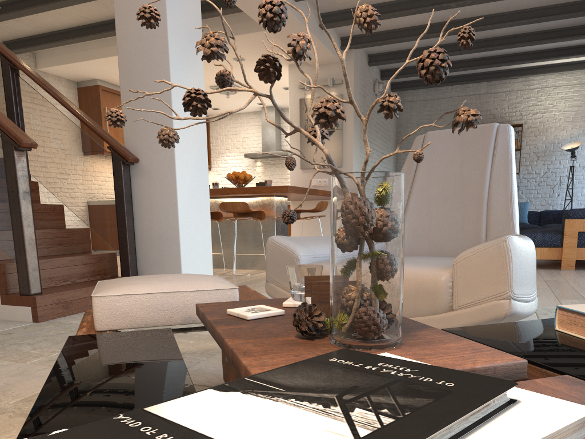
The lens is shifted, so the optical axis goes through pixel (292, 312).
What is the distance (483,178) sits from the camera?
217 centimetres

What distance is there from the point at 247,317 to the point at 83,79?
8.52 m

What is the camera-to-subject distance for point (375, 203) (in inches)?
29.3

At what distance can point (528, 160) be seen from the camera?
934 centimetres

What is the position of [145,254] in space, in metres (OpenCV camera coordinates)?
(-1.12, -0.44, 3.82)

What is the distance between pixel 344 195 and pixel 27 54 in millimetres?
8377

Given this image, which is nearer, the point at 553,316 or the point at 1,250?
the point at 553,316

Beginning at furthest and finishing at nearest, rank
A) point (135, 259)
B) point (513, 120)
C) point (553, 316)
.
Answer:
point (513, 120)
point (135, 259)
point (553, 316)

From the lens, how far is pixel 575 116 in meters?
8.93

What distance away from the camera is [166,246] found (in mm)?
3737

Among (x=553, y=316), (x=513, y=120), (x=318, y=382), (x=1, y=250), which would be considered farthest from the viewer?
(x=513, y=120)

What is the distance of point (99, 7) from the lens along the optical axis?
19.1ft

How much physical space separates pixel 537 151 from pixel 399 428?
10.4 metres

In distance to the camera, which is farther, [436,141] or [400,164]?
[400,164]

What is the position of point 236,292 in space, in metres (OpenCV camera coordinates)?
(-0.16, -0.06, 1.45)

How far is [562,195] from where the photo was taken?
923cm

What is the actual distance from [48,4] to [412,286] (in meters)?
5.81

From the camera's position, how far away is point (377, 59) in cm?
768

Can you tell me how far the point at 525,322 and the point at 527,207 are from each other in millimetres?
8273

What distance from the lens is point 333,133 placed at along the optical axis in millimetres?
7261

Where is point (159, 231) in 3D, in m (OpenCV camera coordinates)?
(-1.00, -0.60, 3.74)

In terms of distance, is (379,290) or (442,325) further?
(442,325)

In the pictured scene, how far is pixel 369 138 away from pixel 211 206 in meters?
3.48
